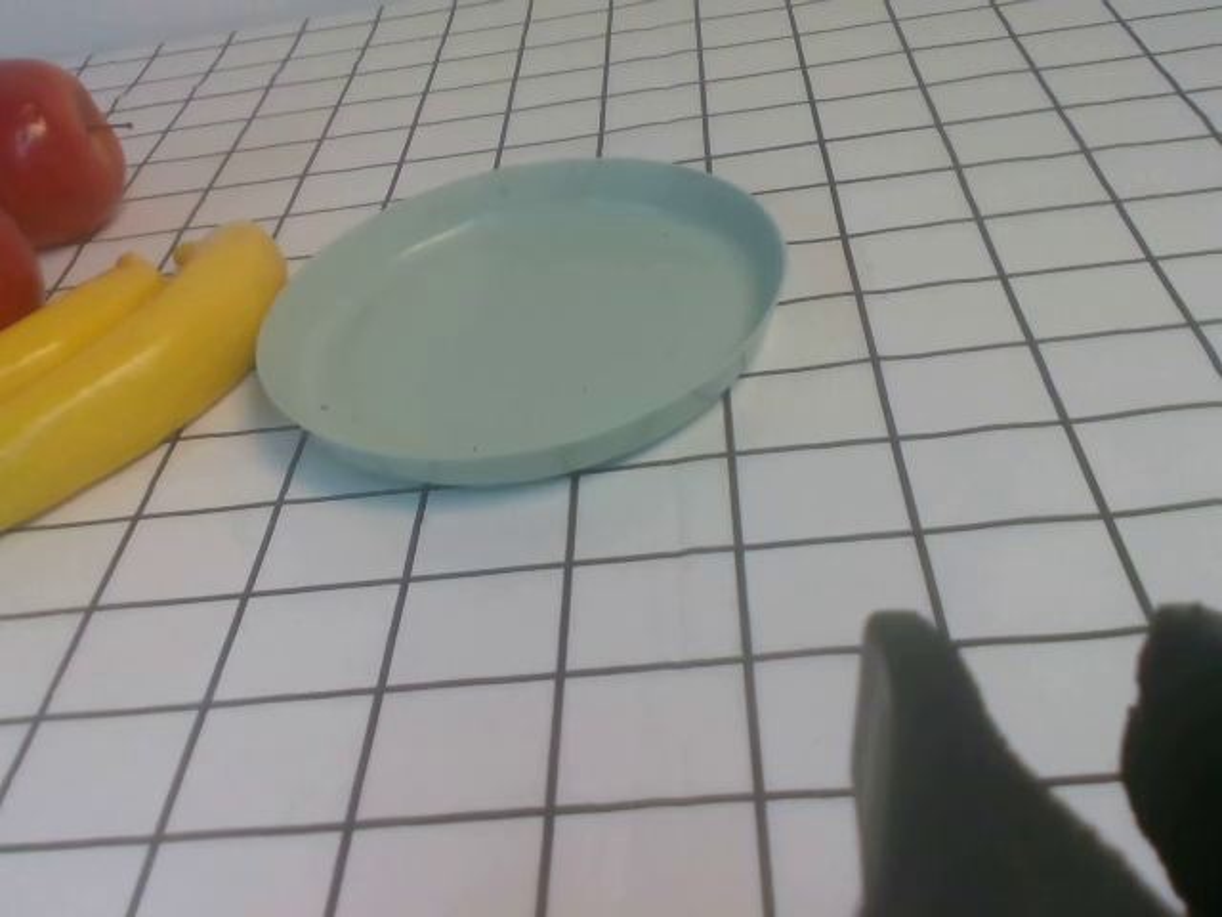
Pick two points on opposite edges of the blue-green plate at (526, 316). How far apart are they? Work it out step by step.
Physical size ≈ 18.9 cm
Edges: (266, 391), (784, 257)
Size in pixels = √((784 - 266)² + (391 - 257)²) = 535 px
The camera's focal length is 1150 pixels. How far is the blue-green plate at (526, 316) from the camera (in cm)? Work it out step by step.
Distance from the camera = focal length × physical size / size in pixels = 1150 × 18.9 / 535 = 40.6 cm
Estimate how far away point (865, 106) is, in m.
0.537
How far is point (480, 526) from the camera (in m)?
0.360
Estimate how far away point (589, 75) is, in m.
0.626
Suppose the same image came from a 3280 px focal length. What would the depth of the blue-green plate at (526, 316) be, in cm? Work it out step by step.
Distance from the camera = focal length × physical size / size in pixels = 3280 × 18.9 / 535 = 115.9 cm
